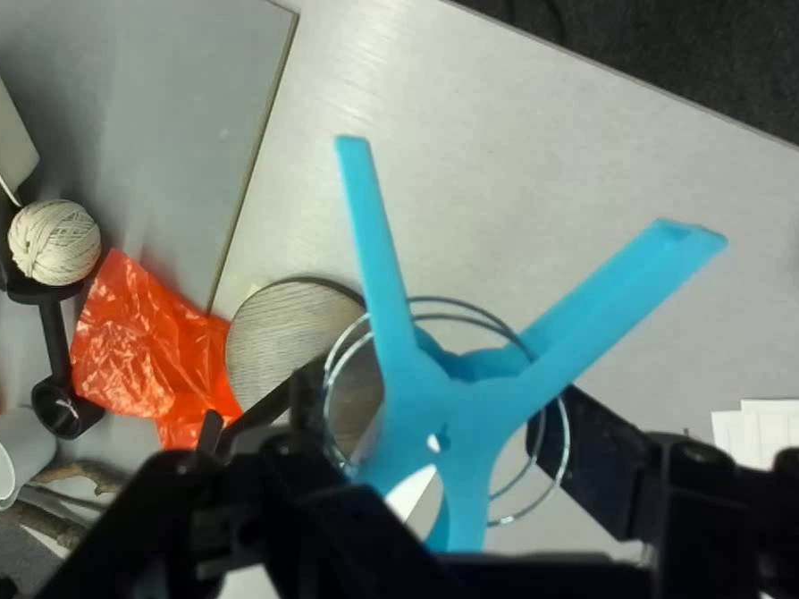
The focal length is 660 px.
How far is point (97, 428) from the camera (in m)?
0.737
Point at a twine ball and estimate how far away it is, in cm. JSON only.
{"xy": [53, 235], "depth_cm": 59.0}
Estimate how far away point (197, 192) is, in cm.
58.2
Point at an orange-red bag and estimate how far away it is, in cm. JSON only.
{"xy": [147, 347], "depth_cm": 63.0}
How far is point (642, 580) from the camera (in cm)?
8.4
